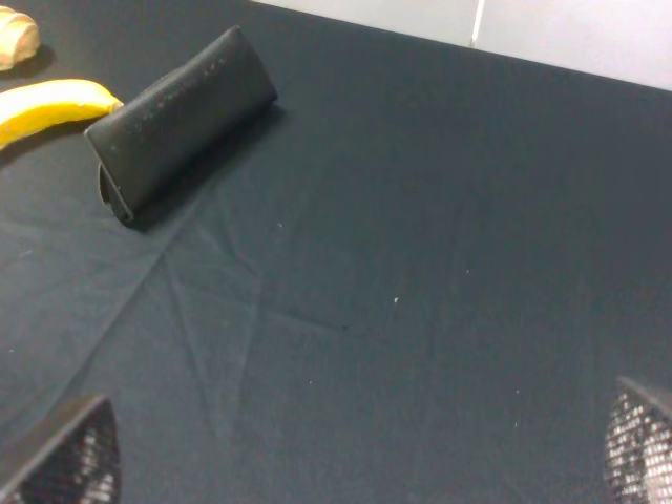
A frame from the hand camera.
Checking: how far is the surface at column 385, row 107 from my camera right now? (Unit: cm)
It's roughly 59.5 centimetres from the lens.
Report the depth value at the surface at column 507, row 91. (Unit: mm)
Around 617 millimetres.
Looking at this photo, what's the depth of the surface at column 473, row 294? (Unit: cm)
It's roughly 45.7 centimetres from the lens.
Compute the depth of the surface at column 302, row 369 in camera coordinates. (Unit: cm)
Maybe 41.3 centimetres.
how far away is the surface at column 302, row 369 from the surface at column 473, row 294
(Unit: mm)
approx 135 millimetres
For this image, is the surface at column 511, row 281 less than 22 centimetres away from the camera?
no
